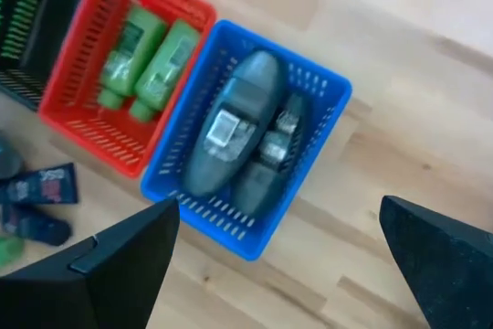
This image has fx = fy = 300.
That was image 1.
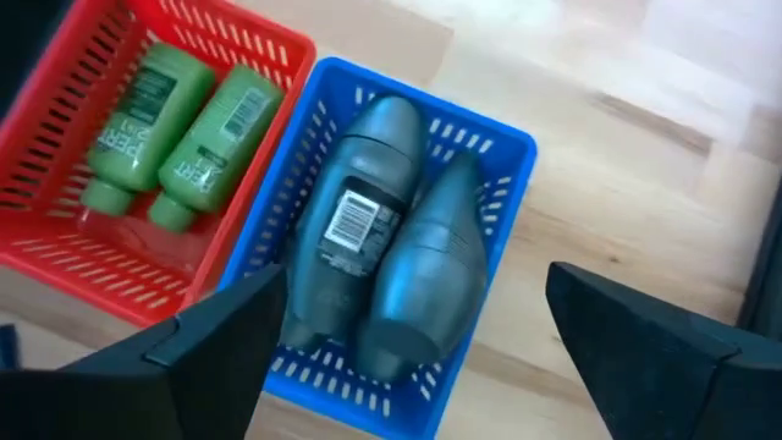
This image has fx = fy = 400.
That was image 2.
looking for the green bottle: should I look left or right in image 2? Left
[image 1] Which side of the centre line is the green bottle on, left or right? Left
